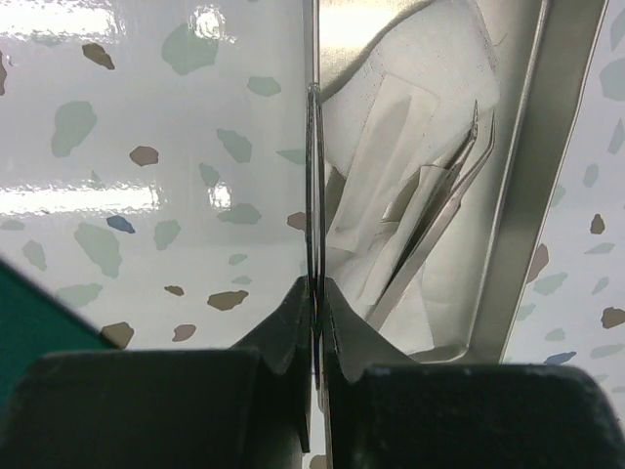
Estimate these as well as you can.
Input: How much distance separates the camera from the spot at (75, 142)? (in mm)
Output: 139 mm
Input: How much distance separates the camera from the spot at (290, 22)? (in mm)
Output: 129 mm
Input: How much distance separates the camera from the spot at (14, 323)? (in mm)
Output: 169 mm
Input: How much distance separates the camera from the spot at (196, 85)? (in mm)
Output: 135 mm
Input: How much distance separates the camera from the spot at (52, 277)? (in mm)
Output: 163 mm
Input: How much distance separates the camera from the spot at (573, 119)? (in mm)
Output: 146 mm
